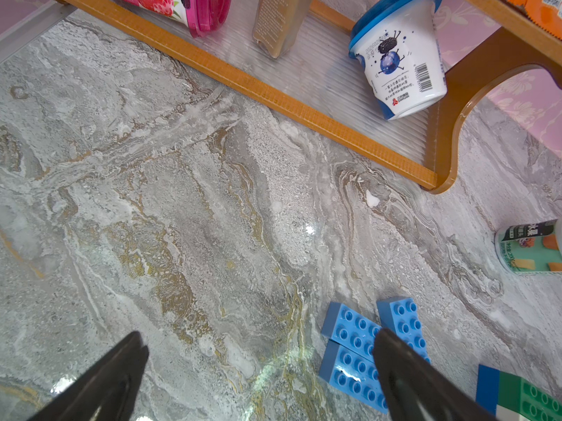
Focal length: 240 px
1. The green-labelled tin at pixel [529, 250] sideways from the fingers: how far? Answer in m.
0.339m right
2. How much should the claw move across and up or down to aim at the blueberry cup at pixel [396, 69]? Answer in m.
0.154m right, 0.098m up
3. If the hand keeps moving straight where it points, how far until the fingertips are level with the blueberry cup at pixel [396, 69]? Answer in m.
0.242m
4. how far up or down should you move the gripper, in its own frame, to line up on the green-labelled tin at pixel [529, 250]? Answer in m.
0.092m down
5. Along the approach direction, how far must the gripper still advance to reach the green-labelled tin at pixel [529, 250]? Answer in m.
0.179m
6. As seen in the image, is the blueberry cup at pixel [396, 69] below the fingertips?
no
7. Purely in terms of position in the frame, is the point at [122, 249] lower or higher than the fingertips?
higher
